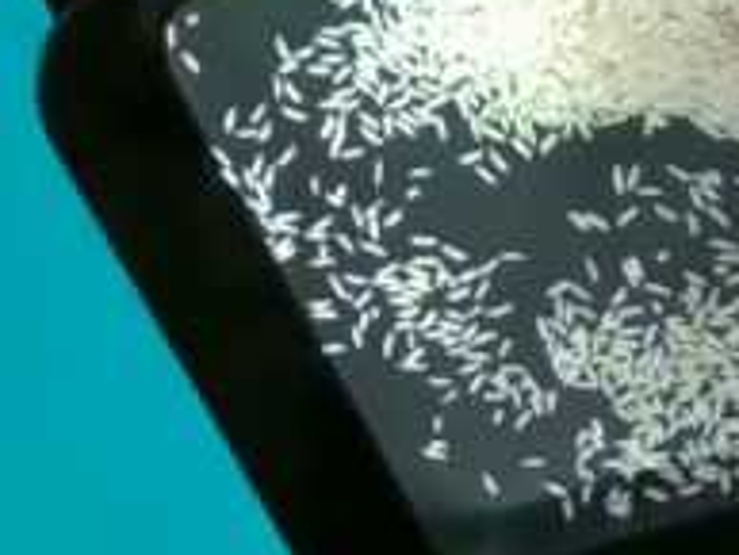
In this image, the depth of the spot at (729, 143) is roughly 26.6 cm.
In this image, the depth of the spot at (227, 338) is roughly 30.2 cm.
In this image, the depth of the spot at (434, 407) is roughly 31.6 cm.
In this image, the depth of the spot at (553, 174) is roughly 28.0 cm.
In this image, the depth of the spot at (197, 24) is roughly 29.0 cm.
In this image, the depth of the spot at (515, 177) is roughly 28.3 cm.
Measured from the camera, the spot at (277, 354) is 31.2 cm away.
